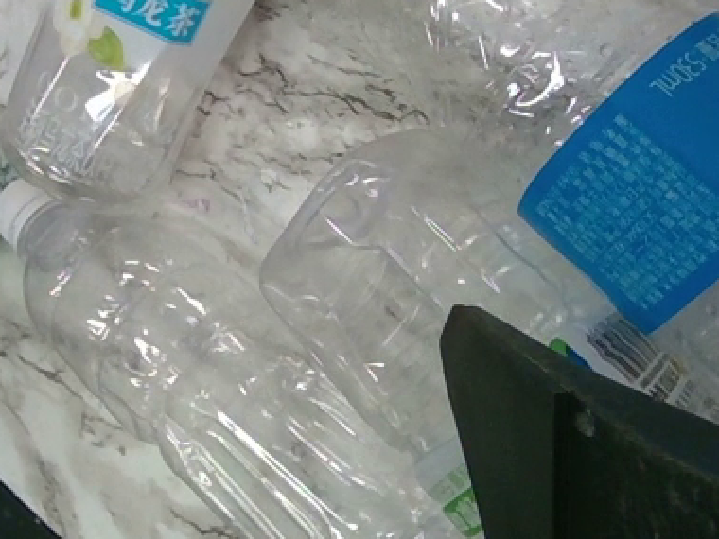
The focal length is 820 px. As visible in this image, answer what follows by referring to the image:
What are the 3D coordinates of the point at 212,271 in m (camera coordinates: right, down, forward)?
(-0.057, 0.001, 0.310)

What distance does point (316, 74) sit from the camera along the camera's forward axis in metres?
0.27

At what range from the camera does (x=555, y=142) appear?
0.592ft

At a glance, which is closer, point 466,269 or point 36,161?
point 466,269

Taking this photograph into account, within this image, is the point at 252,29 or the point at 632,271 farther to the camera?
the point at 252,29

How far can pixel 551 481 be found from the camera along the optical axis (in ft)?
0.35

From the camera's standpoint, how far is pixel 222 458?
0.804 ft

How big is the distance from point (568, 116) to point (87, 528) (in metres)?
0.31

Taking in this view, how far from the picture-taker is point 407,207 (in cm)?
19.9

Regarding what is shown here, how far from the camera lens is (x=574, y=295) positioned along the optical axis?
19.5 centimetres

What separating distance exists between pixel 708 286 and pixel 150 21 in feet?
0.54

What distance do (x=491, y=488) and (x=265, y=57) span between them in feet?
0.64

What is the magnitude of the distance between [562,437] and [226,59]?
0.22 meters

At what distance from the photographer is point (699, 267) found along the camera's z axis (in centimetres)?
16.5

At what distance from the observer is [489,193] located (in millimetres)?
201

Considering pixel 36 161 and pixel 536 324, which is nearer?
pixel 536 324

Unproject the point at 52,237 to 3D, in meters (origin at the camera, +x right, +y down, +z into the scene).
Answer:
(-0.115, -0.012, 0.293)
